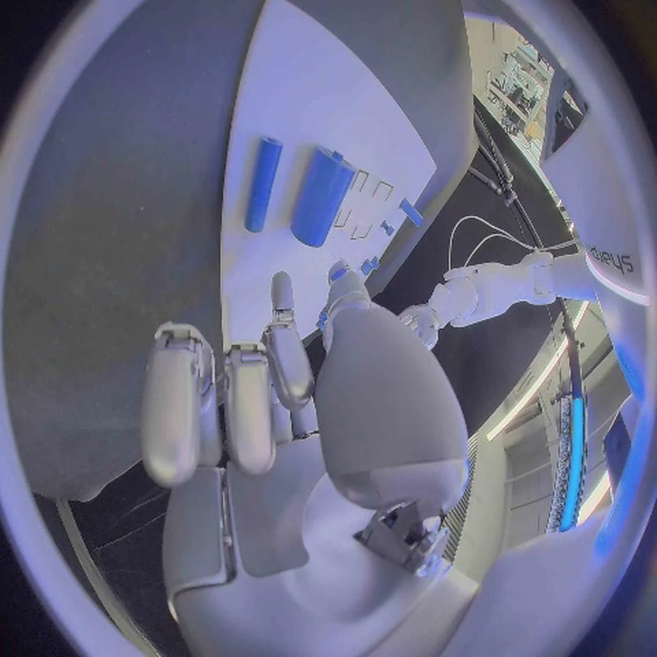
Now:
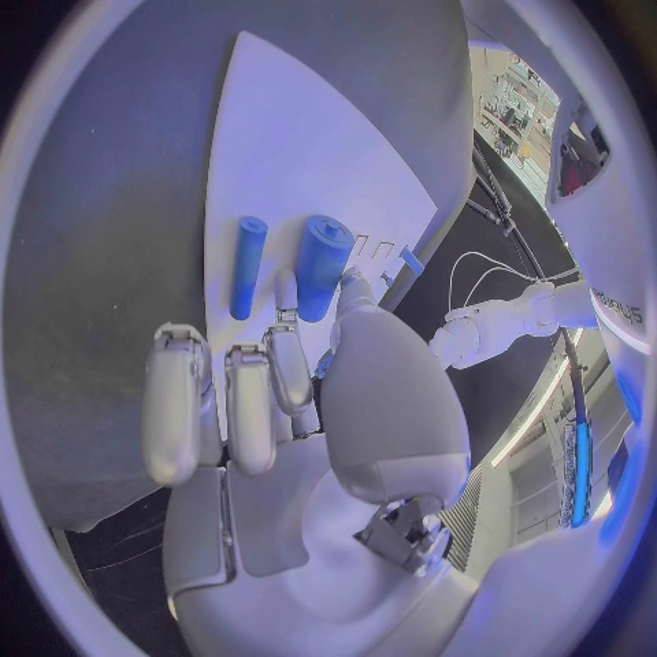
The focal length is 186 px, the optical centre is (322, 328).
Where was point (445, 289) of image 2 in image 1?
[445, 249]
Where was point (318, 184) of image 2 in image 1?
[325, 118]
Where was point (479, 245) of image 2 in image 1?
[480, 211]
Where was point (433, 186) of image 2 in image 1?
[432, 142]
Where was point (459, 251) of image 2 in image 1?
[460, 214]
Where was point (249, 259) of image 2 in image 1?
[268, 168]
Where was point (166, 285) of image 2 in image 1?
[190, 192]
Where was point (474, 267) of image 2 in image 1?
[474, 231]
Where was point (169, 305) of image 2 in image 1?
[189, 214]
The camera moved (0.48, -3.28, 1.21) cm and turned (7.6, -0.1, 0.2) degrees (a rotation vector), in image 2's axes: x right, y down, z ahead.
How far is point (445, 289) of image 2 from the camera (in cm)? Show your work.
In image 1: (445, 249)
Lens distortion: too large to triangulate
Depth by eye ≈ 67.2 cm
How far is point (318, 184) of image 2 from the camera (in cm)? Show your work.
In image 1: (325, 118)
Lens distortion: too large to triangulate
Depth by eye ≈ 9.9 cm
